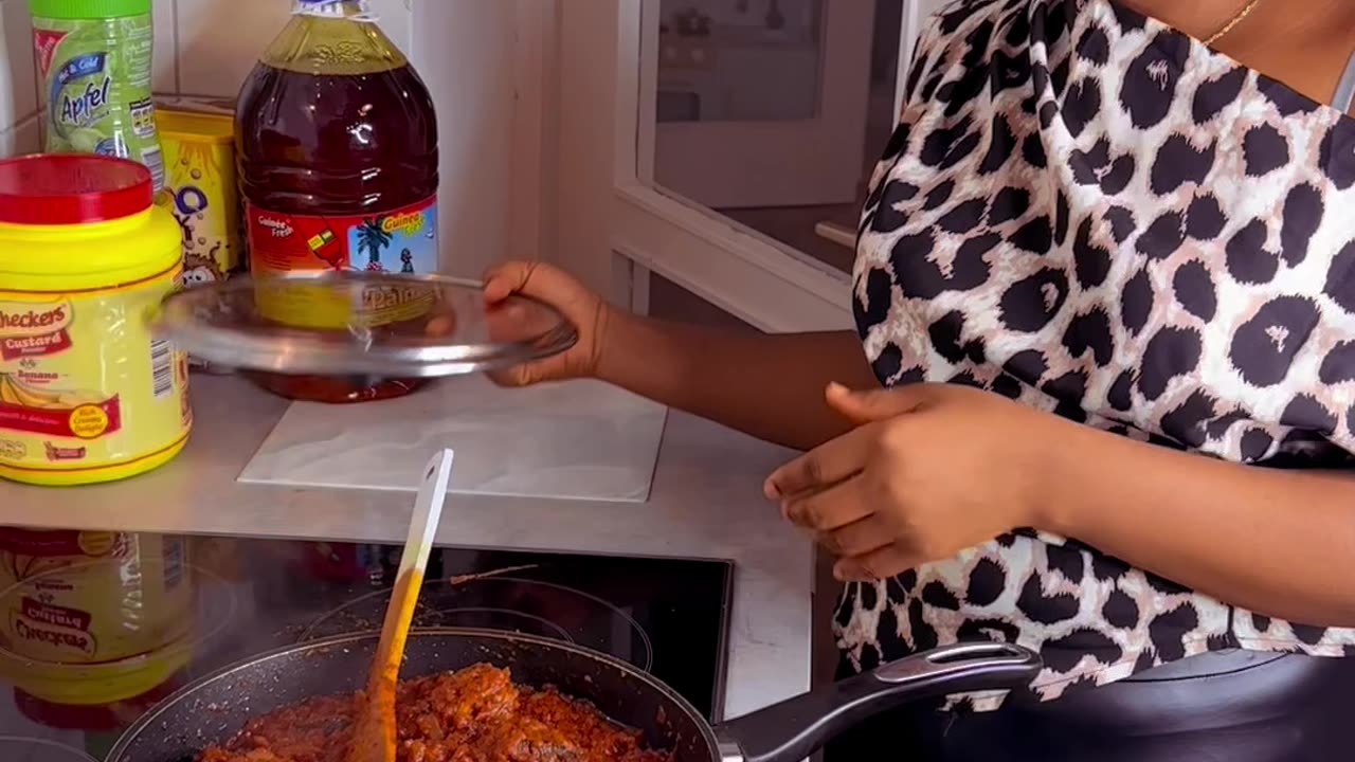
Operator: Which is at a greater distance from the camera, the clear glass lid seen at <359, 324> or the white cutting board seen at <480, 437>?
Robot: The white cutting board is the farther one.
Operator: I want to know how far the black pan rim seen at <414, 633> is from the camera. In metres, please.
Robot: The depth is 1.35 m.
Operator: Along the optical axis, what's the offset from the glass lid rim seen at <347, 356> to the spot at pixel <662, 342>? In metres, please.
Robot: 0.28 m.
Operator: Find the distance between the spot at pixel <987, 489> and the camera. In metres, please.
Robot: The camera is 1.31 m from the spot at pixel <987, 489>.
